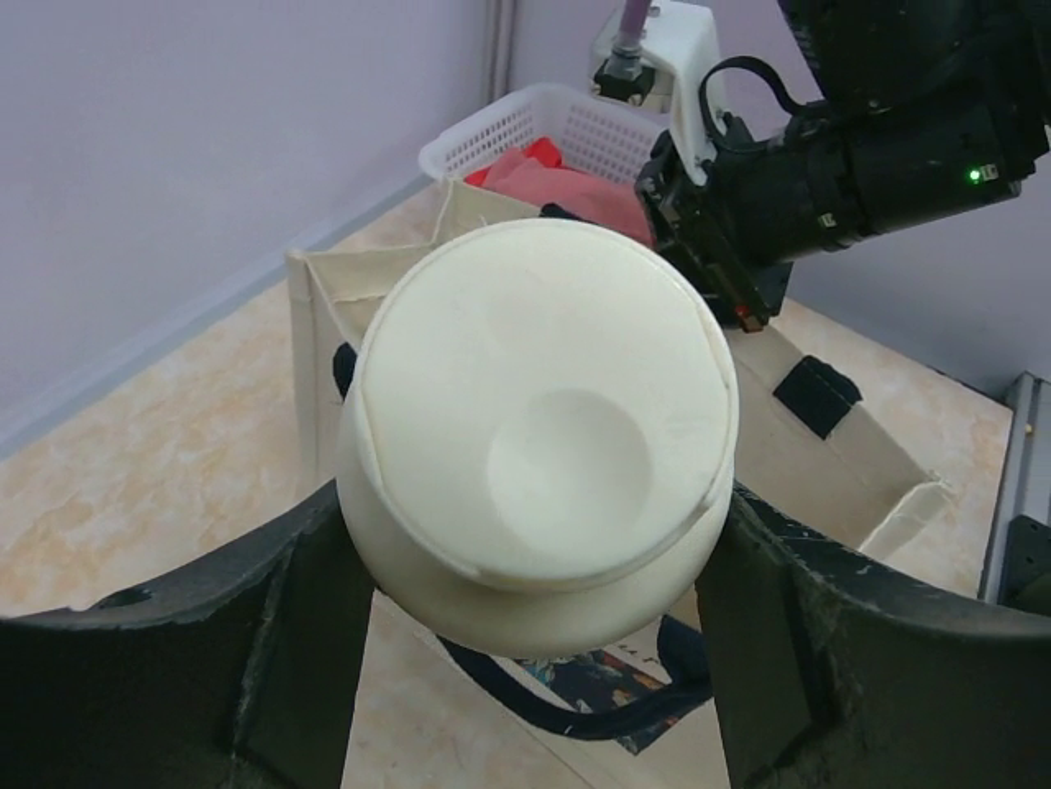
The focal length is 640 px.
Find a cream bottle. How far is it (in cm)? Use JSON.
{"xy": [541, 426], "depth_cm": 8.6}
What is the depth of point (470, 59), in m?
0.798
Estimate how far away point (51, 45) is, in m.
0.420
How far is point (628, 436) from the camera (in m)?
0.086
